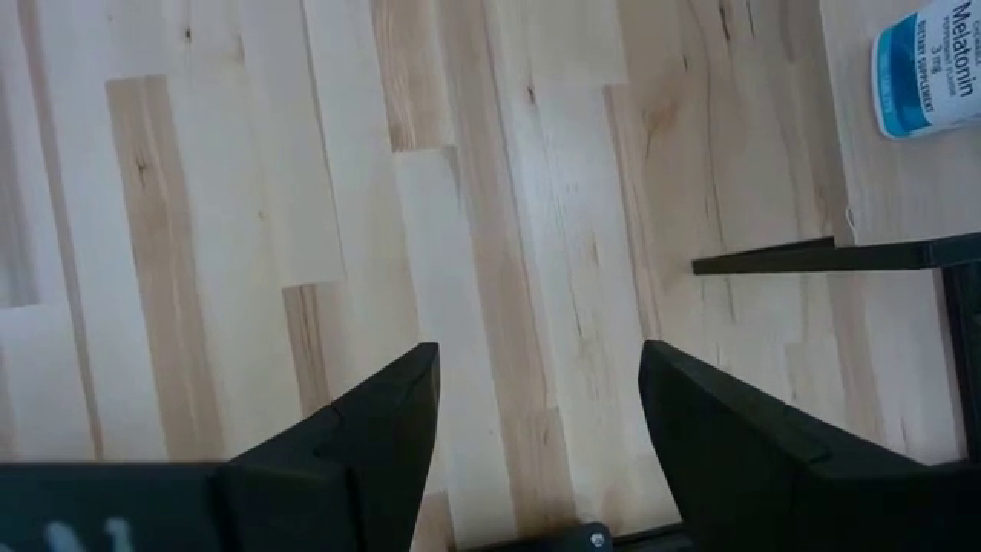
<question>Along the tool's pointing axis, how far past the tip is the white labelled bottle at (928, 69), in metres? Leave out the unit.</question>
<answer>0.111</answer>
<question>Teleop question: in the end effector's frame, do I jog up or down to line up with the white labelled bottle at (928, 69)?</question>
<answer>up</answer>
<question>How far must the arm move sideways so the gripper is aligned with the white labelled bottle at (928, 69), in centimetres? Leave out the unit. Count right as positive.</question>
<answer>15.8</answer>
